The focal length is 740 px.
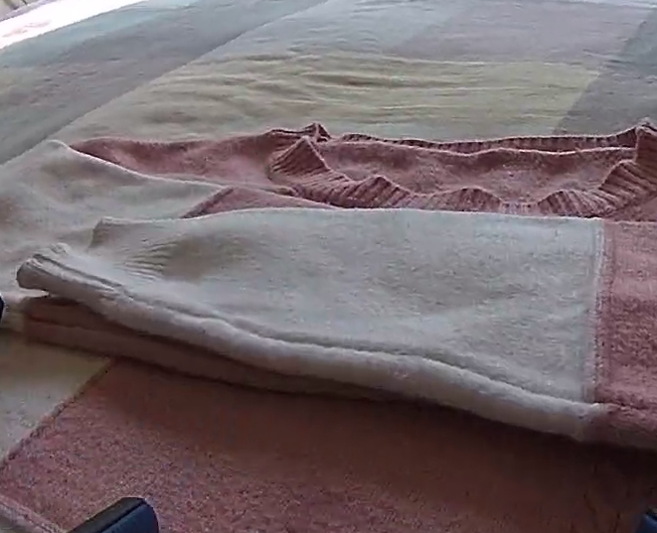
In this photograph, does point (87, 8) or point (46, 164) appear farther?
point (87, 8)

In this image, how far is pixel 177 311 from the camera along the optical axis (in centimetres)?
24.5

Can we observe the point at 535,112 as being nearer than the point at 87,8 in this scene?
Yes

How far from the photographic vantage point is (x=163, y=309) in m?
0.249

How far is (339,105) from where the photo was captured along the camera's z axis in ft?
1.504

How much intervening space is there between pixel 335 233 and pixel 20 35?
91.7 centimetres

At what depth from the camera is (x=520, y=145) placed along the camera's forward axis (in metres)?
0.355

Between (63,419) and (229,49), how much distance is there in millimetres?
466

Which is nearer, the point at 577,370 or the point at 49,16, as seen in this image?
the point at 577,370

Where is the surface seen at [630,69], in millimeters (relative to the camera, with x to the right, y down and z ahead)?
(197, -135, 453)

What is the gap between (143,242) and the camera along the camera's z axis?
29.8cm

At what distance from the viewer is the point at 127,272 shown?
279 mm

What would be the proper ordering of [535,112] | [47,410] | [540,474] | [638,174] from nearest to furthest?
1. [540,474]
2. [47,410]
3. [638,174]
4. [535,112]

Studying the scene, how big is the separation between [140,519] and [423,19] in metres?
0.585

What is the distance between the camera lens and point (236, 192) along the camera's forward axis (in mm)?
341

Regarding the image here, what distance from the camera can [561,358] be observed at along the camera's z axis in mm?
189

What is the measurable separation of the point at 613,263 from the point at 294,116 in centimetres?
26.4

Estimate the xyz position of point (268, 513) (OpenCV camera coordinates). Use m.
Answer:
(-0.016, 0.061, 0.178)

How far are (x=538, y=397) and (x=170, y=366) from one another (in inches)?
4.69

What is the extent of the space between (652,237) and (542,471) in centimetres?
11.9

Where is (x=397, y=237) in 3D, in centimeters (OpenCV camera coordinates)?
(2.5, -1.1, 27.0)

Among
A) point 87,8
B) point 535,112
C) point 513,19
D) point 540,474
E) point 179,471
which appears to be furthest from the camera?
point 87,8

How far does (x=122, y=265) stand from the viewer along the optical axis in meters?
0.285
